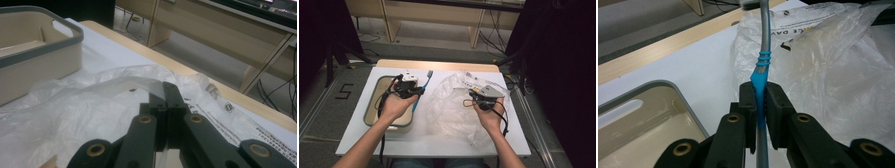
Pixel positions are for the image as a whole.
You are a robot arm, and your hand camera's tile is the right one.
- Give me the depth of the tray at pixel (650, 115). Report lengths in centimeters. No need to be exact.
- 26 cm
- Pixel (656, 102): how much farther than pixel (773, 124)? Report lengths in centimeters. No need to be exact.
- 17 cm
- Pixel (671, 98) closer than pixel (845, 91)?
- yes
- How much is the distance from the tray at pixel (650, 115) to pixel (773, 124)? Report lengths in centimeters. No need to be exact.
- 26 cm
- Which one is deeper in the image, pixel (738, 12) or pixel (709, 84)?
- pixel (738, 12)
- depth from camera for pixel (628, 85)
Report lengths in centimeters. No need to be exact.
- 33 cm
